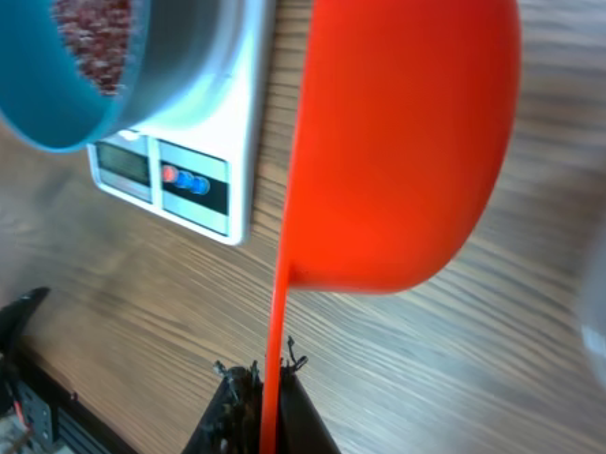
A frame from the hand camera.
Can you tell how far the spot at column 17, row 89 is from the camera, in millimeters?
Somewhere near 255 mm.
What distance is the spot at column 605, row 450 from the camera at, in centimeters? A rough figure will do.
23 cm or so.
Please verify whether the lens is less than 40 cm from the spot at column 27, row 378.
nope
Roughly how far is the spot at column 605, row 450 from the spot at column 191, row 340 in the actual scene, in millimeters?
roughly 282 mm
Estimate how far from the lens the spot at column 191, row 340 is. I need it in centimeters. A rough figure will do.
That's 37 cm.
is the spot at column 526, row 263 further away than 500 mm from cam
nope
